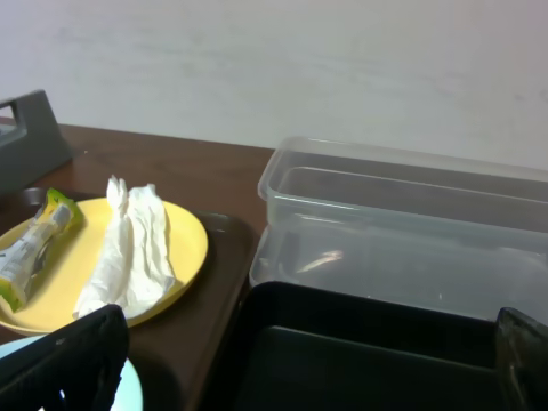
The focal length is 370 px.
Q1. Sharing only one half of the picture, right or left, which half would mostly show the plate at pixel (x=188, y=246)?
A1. left

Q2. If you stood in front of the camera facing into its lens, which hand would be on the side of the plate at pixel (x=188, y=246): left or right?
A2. right

